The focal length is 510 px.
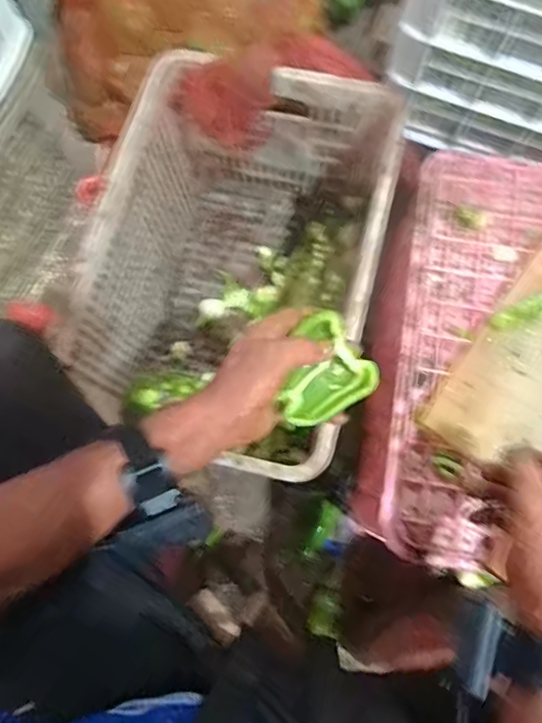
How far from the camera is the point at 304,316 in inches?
17.31

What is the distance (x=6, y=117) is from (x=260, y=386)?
60.3 cm

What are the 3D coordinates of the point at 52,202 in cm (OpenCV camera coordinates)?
(-37.5, -27.2, 86.6)

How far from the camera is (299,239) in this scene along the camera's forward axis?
0.875 m

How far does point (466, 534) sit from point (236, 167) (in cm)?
69.1

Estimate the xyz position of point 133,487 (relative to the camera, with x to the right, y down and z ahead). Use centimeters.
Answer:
(-10.0, 9.2, 36.7)

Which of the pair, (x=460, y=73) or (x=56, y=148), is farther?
(x=56, y=148)

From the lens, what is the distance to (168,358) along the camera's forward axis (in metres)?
0.881

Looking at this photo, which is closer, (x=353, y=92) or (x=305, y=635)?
(x=353, y=92)

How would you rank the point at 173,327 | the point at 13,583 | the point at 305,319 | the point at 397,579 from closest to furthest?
the point at 13,583 < the point at 305,319 < the point at 397,579 < the point at 173,327

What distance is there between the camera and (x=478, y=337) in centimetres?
59.8

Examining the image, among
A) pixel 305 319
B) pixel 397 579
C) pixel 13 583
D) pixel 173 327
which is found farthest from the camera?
pixel 173 327

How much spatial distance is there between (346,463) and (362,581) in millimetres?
177

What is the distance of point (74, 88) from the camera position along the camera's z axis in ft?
3.157

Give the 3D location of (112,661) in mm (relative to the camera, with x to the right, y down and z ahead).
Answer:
(-120, 228, 383)

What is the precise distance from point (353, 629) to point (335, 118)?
0.739m

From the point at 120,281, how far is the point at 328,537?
505 millimetres

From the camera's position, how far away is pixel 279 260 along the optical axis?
88.3 cm

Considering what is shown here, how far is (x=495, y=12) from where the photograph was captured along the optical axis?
581 mm

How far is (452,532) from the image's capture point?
0.559 m

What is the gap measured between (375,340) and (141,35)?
685 millimetres

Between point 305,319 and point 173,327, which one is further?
point 173,327

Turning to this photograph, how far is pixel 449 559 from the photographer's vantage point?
0.556 m
